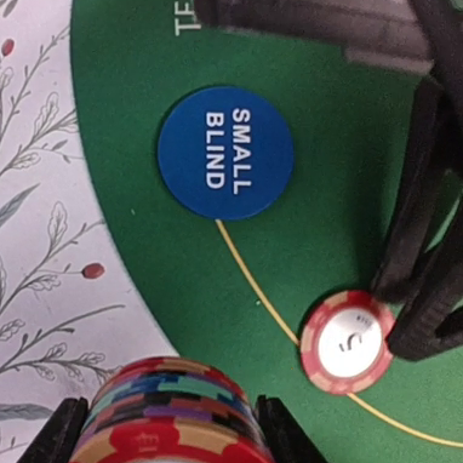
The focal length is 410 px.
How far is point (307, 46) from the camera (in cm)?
15.1
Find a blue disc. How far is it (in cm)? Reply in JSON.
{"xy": [227, 141], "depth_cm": 14.3}
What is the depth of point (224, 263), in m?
0.143
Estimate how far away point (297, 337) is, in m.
0.140
